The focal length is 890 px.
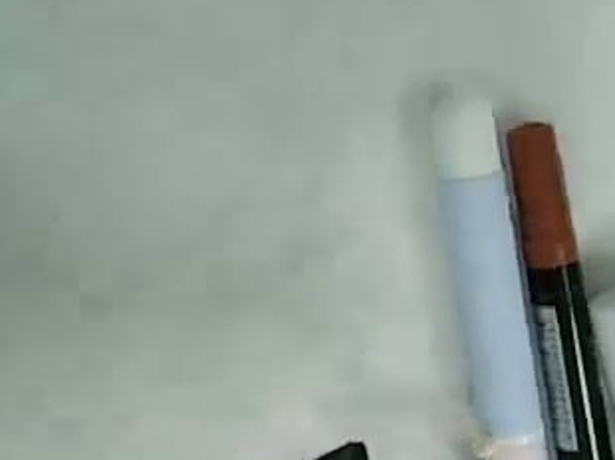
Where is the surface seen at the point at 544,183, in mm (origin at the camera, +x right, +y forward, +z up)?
(45, 169, 9)

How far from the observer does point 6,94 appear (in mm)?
174

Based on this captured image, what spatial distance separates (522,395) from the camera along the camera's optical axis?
0.177 metres

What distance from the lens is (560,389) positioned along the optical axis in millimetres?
175

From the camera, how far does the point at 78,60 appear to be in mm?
174

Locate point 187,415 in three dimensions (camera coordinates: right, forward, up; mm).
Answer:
(-24, 180, -37)

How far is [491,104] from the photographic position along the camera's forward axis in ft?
0.571

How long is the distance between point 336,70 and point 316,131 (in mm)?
12

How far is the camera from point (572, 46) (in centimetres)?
17.4

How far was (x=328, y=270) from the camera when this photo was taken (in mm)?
178

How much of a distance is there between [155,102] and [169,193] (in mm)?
17

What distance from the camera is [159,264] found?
0.582ft

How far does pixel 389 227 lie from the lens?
0.580ft

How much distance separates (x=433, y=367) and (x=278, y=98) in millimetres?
61

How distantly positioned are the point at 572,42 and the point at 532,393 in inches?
2.75

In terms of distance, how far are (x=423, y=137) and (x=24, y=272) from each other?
80mm

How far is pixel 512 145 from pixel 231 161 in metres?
0.054

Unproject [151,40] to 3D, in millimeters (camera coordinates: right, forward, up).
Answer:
(-28, 174, 34)
